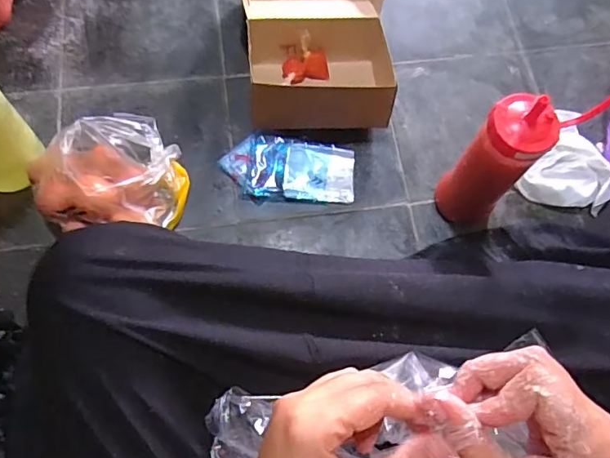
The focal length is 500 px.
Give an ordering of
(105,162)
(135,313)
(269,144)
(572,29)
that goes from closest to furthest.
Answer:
1. (135,313)
2. (105,162)
3. (269,144)
4. (572,29)

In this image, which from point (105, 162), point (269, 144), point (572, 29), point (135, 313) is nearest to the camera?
point (135, 313)

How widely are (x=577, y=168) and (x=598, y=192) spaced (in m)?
0.04

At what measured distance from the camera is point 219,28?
66.4 centimetres

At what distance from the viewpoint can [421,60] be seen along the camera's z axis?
0.66 m

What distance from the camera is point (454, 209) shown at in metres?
0.56

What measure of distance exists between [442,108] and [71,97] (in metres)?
0.46

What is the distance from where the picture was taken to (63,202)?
502mm

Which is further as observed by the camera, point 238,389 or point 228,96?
point 228,96

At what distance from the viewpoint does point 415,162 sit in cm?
61.0

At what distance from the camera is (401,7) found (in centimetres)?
68.8

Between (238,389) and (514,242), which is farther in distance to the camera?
(514,242)

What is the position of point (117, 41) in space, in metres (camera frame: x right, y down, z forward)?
(-0.239, -0.239, 0.643)

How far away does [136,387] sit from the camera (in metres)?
0.33

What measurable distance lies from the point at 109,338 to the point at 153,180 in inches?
8.87

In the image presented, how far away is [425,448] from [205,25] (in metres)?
0.59

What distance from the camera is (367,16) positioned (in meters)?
0.61

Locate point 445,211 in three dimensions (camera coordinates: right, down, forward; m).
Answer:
(0.161, -0.021, 0.573)

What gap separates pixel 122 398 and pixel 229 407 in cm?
7.0

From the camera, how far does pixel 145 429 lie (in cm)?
33.3

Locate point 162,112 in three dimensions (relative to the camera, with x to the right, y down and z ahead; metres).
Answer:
(-0.174, -0.142, 0.613)

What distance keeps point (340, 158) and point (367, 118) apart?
5.9 centimetres

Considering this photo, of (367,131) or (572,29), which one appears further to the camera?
(572,29)
